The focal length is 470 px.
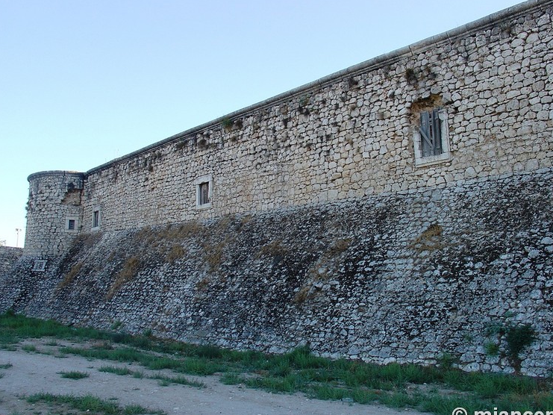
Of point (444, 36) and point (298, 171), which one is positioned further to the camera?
point (298, 171)

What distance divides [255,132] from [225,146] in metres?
1.61

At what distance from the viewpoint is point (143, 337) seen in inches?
540

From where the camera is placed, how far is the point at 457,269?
8978 mm

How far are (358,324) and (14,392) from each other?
604 cm

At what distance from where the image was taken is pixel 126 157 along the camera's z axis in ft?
69.9

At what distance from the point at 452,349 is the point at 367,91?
274 inches

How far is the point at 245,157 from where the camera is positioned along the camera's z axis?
15445 mm

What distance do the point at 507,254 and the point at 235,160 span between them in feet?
31.1

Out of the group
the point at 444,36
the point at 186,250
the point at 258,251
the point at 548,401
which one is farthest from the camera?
the point at 186,250

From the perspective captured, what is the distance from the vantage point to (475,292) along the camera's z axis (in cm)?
841

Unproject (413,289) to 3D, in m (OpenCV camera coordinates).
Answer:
(2.70, 1.61, 9.25)

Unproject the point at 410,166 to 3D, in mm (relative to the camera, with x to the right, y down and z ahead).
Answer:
(3183, -987, 11208)

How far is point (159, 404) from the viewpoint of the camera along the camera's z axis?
21.7 feet

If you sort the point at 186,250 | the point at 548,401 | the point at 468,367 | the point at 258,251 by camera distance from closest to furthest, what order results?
the point at 548,401 → the point at 468,367 → the point at 258,251 → the point at 186,250

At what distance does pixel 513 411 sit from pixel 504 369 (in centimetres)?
155

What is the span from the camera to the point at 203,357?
10.7 meters

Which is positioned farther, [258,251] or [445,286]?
[258,251]

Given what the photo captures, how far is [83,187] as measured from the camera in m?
24.3

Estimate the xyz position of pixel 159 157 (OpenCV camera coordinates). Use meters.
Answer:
(-4.79, -2.06, 19.38)

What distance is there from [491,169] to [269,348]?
6.10 metres

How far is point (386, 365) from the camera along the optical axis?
27.3 ft
